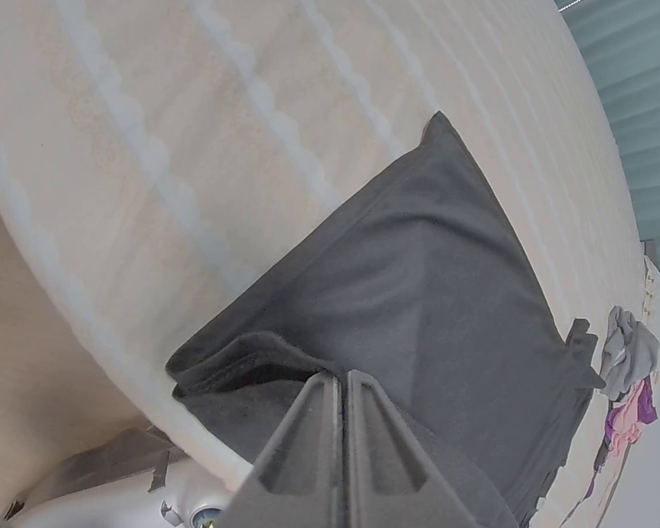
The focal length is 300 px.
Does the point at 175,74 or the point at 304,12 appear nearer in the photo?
the point at 175,74

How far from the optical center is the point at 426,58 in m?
0.248

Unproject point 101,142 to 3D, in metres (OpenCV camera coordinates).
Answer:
(-0.120, -0.059, 0.126)

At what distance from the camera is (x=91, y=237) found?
12.8 centimetres

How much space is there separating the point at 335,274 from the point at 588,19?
64.23 inches

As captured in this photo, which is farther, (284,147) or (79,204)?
(284,147)

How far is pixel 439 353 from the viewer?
23.0cm

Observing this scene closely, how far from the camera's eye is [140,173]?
0.451ft

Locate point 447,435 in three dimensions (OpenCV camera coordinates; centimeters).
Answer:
(10.0, 15.2, 23.6)

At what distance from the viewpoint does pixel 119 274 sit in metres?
0.135

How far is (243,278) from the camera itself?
16.7cm

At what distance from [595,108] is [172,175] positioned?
120.8cm

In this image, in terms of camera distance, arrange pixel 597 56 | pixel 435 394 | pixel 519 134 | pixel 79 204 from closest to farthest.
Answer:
pixel 79 204 < pixel 435 394 < pixel 519 134 < pixel 597 56

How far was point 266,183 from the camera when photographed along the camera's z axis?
0.566ft

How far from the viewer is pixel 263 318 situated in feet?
0.548

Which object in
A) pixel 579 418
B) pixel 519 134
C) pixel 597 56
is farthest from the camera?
pixel 597 56

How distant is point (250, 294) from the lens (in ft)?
0.549

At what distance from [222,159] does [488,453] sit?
0.364m

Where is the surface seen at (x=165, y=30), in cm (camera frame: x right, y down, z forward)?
(-10.2, -13.6, 13.5)

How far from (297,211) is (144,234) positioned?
3.46 inches

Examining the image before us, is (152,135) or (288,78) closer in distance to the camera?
(152,135)

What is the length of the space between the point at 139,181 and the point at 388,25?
0.253 m

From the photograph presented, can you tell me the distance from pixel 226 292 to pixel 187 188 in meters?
0.060
